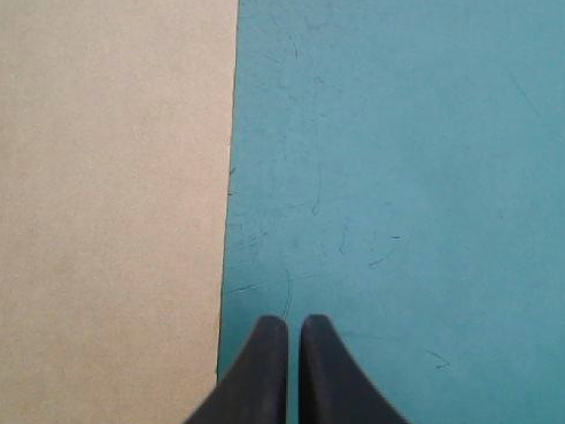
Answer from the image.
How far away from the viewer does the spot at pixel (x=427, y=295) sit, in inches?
11.0 in.

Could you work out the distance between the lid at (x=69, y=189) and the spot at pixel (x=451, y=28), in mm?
212 mm.

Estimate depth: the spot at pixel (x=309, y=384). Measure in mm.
95 mm.

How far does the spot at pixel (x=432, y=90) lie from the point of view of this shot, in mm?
296 mm.

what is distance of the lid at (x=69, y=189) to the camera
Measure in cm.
27.0 cm.

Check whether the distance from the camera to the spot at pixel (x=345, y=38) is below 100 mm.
No.

